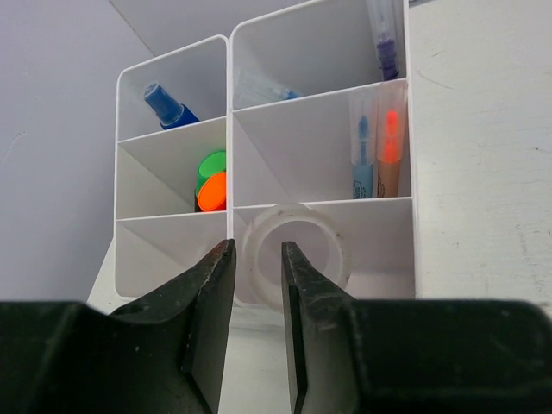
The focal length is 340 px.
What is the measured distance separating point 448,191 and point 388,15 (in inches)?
5.01

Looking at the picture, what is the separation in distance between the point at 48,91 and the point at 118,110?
183 millimetres

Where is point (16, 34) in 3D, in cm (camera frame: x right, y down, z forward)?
(-25.0, -17.4, 33.1)

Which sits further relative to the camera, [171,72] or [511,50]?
[511,50]

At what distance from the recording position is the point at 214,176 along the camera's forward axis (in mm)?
197

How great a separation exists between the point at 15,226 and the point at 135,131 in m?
0.179

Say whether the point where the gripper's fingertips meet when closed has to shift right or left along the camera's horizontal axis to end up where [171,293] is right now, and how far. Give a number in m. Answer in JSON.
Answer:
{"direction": "left", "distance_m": 0.020}

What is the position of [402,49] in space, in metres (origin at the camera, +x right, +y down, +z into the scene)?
(0.067, -0.081, 0.169)

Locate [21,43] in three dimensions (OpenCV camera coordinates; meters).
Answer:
(-0.247, -0.167, 0.335)

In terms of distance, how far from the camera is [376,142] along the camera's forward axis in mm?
169

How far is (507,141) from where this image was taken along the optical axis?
235mm

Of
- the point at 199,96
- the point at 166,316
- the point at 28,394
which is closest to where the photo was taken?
the point at 28,394

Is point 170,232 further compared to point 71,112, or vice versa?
point 71,112

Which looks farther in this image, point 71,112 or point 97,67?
point 97,67

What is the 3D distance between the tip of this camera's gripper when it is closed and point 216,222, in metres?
0.058

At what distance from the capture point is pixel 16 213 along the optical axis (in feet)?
1.060

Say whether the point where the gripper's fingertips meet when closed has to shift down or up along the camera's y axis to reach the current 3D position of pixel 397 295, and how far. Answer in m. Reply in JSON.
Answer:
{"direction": "down", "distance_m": 0.037}

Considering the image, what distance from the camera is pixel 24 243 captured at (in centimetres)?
32.7

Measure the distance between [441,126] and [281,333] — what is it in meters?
0.199

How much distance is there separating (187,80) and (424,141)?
184 mm

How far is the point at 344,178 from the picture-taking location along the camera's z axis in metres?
0.221

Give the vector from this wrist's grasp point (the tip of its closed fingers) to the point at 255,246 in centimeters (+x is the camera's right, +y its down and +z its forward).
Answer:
(-0.1, 0.0, 0.8)

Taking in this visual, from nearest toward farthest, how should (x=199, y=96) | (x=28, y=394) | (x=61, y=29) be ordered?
1. (x=28, y=394)
2. (x=199, y=96)
3. (x=61, y=29)

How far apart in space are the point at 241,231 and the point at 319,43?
0.378 ft

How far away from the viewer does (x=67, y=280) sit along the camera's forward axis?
36.3 centimetres

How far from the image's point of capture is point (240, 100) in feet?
0.633

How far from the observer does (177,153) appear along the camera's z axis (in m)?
0.231
